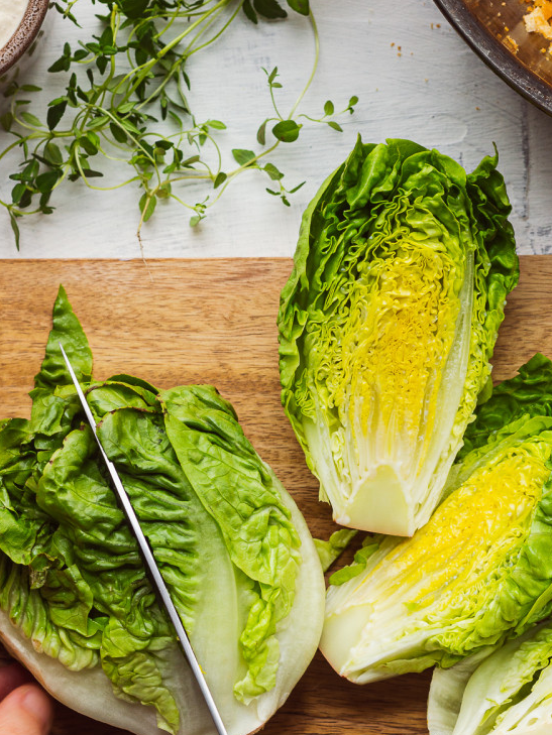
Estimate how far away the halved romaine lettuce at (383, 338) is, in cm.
76.5
